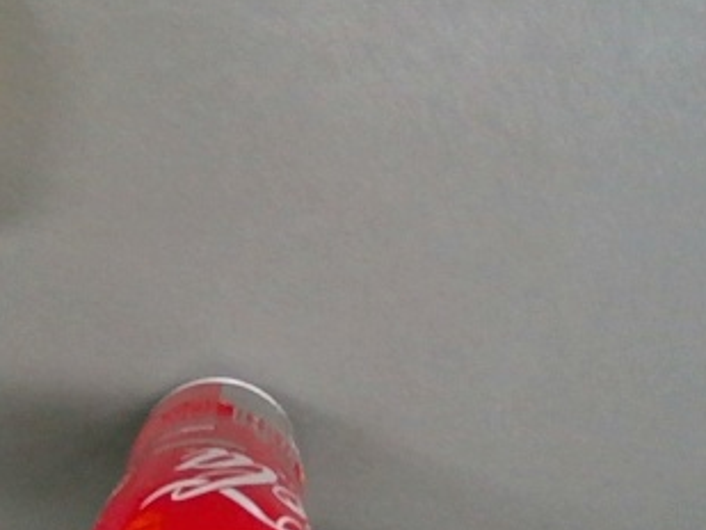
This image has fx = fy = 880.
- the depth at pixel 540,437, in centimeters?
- roughly 30 cm
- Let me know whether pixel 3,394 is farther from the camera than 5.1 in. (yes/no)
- yes
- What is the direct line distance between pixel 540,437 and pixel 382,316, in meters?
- roughly 0.07 m
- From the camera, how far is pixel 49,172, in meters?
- roughly 0.27 m
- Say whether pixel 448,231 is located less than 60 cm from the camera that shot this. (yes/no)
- yes
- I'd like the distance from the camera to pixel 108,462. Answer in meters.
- roughly 0.28 m
